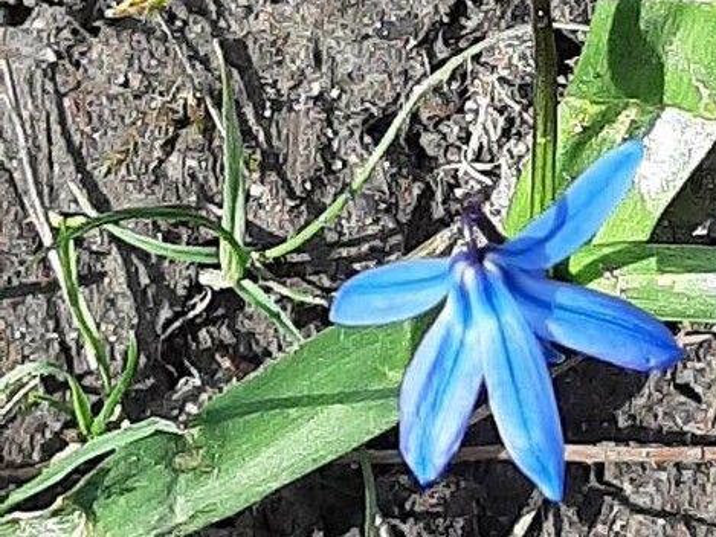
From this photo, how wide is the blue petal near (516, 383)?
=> Around 0.5 cm.
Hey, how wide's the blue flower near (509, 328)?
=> Around 3.2 cm.
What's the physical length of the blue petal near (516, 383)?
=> Around 2.1 cm.
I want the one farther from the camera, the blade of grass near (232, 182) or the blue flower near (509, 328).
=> The blade of grass.
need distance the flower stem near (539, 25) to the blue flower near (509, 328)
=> Around 3.0 cm.
